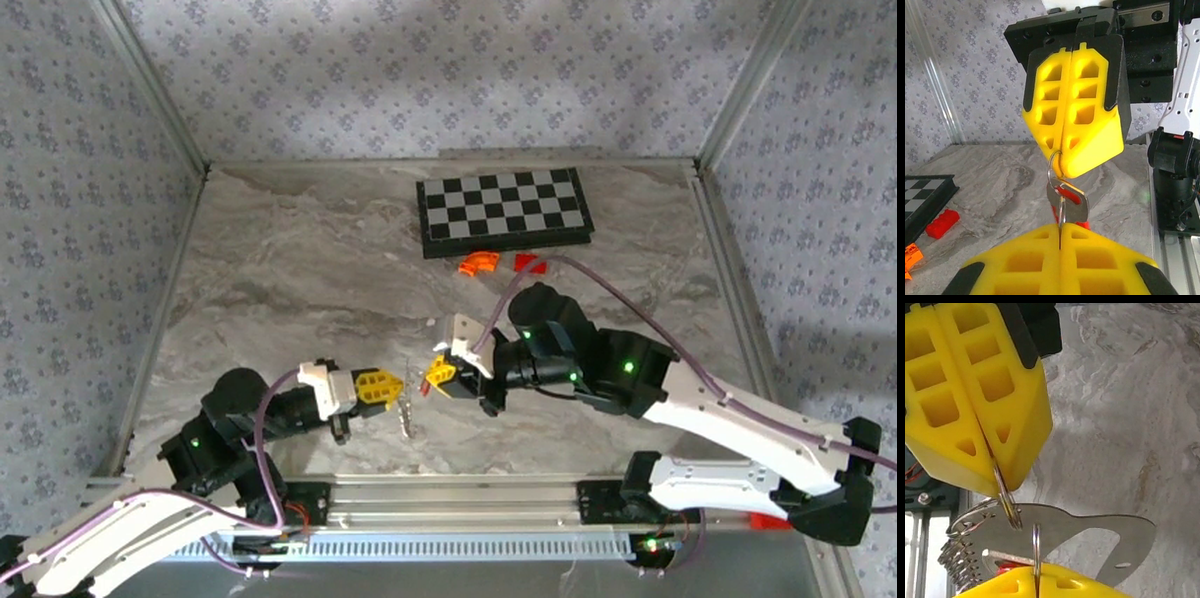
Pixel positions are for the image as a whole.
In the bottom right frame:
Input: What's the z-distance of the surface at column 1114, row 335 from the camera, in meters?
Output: Around 0.597 meters
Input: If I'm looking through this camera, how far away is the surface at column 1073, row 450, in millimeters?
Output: Around 467 millimeters
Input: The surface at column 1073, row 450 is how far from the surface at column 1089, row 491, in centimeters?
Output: Around 5.8 centimeters
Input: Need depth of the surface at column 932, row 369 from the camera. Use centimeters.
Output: Around 11.9 centimeters
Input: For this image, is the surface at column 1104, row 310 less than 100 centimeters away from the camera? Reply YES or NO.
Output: YES
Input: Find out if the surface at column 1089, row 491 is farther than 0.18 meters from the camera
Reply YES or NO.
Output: YES
